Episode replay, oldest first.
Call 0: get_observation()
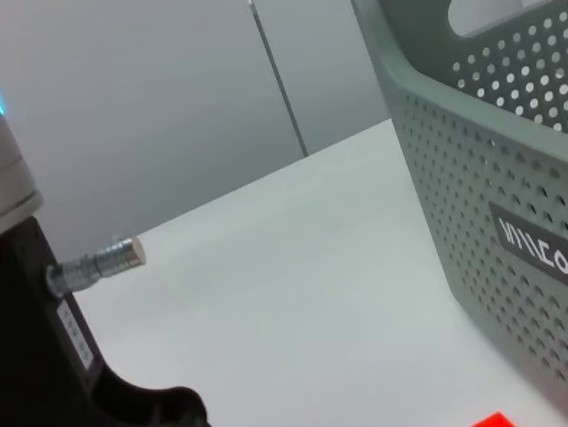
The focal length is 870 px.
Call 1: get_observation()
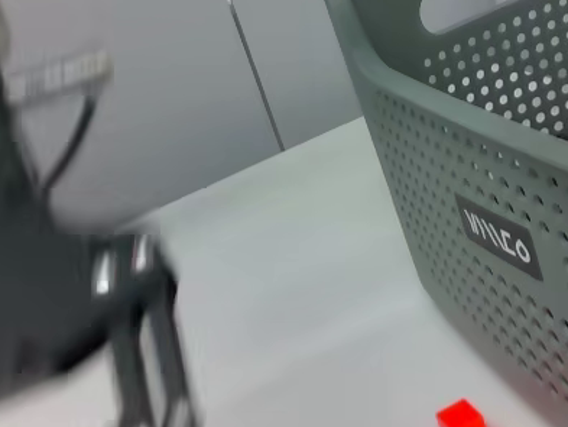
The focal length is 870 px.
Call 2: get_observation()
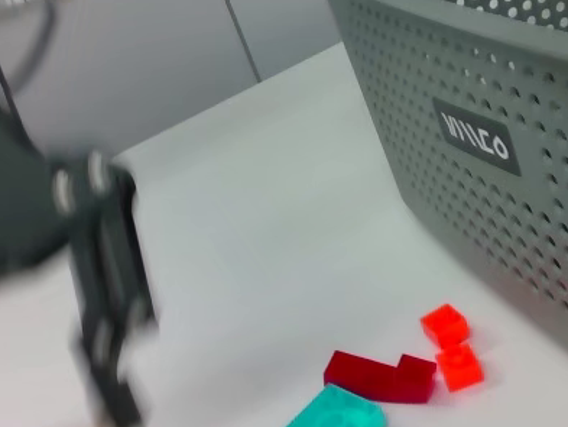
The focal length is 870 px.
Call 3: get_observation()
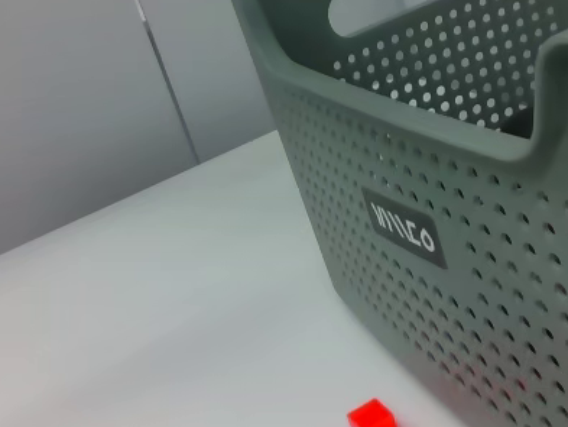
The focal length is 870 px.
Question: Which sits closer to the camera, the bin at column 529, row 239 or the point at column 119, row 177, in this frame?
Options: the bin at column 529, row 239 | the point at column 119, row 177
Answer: the bin at column 529, row 239

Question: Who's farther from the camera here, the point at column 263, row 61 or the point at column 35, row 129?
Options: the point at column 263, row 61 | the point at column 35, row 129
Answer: the point at column 35, row 129

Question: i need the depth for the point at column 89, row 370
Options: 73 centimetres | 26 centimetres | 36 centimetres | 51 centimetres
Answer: 51 centimetres

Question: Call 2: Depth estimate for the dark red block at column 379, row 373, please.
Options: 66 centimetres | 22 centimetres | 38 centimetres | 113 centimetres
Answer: 38 centimetres

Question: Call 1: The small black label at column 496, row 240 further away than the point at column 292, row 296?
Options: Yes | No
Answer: No

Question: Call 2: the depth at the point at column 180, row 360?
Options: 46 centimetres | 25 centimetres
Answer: 46 centimetres

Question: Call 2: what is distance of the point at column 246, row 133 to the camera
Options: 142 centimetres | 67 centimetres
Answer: 67 centimetres

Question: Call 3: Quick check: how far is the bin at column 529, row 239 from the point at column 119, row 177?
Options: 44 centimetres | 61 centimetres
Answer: 61 centimetres

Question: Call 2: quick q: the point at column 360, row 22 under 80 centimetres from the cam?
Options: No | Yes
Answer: Yes

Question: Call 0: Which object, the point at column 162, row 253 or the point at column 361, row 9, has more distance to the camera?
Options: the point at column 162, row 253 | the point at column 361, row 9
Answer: the point at column 162, row 253

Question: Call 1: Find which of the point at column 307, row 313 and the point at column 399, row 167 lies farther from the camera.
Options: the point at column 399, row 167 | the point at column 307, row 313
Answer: the point at column 307, row 313

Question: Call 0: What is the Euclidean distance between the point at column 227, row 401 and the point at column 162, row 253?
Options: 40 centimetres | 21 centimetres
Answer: 21 centimetres

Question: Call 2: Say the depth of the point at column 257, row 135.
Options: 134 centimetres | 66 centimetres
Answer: 66 centimetres

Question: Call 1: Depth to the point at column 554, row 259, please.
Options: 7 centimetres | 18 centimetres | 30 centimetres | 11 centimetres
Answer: 30 centimetres

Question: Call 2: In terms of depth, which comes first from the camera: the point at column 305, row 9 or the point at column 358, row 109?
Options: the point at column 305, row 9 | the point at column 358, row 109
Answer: the point at column 358, row 109

